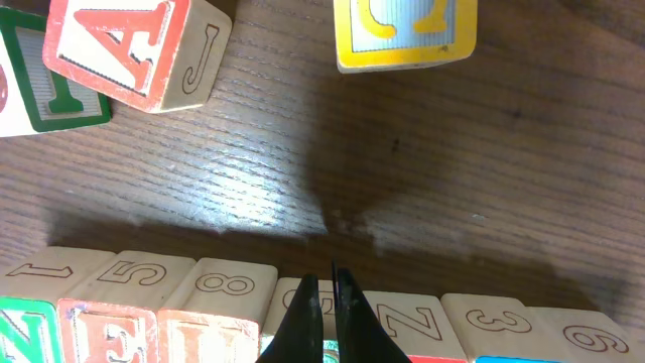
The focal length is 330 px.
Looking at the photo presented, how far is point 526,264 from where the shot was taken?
115 mm

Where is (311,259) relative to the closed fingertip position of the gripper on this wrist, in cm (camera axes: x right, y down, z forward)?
(-0.2, -0.6, 2.5)

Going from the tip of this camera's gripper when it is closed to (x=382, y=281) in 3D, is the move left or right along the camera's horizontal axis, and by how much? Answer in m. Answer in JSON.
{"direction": "right", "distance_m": 0.023}

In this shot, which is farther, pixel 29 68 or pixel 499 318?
pixel 499 318

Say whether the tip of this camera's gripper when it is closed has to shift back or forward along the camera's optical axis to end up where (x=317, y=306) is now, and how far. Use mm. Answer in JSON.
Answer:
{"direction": "back", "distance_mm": 21}

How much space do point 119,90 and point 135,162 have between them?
0.141 feet

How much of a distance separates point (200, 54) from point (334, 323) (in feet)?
0.282

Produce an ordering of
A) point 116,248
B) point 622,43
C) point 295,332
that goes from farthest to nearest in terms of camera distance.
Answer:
point 116,248 > point 622,43 > point 295,332

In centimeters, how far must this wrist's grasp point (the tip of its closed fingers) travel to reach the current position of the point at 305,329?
3.1

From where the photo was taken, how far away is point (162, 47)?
0.074 m

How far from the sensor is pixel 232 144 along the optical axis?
0.110 meters

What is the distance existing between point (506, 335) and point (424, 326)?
0.96 inches

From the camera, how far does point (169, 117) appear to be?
10.9 cm

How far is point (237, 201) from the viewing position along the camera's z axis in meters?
0.115

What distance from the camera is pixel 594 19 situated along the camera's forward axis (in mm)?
94

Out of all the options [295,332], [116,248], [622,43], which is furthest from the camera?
[116,248]

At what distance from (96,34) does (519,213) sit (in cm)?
13.2

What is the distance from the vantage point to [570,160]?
0.105m

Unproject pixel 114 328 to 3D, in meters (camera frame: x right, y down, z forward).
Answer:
(-0.061, 0.044, 0.096)

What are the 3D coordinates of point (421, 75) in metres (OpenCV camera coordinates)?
(0.032, -0.032, 0.100)

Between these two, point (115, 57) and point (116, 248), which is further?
point (116, 248)

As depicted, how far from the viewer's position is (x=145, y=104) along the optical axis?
0.255 feet

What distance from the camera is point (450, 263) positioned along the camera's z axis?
11.7cm

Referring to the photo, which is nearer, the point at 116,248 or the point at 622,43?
the point at 622,43

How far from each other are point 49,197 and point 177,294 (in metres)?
0.065

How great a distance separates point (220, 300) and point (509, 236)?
0.323 ft

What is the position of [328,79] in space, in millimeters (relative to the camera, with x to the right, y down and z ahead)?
(3, -31, 102)
